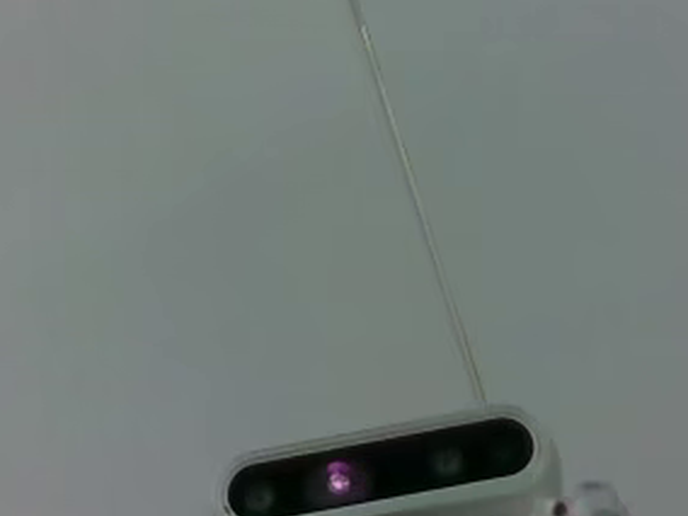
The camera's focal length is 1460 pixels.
Question: distance camera the surface at (679,3)
(A) 146 centimetres (B) 74 centimetres (C) 38 centimetres (D) 285 centimetres
Answer: (B)

Question: Can you measure the surface at (284,59) to the surface at (582,410)?
(A) 24 centimetres (B) 15 centimetres (C) 37 centimetres
Answer: (A)

Question: Please compute the straight-line distance between the surface at (350,107) and the surface at (456,134).
(A) 3 centimetres (B) 6 centimetres (C) 2 centimetres
Answer: (B)

Question: the camera and the surface at (165,449) more than 100 centimetres apart?
(A) Yes (B) No
Answer: (B)

Question: How far does the surface at (582,410) lie from the point of view of this shot?
(A) 125 centimetres (B) 75 centimetres (C) 209 centimetres
Answer: (B)

Question: does the surface at (456,134) sit further than 50 centimetres away from the lens
(A) No (B) Yes
Answer: (B)

Question: What is the distance between the camera and the surface at (284,59)?
(A) 137 centimetres (B) 77 centimetres
Answer: (B)

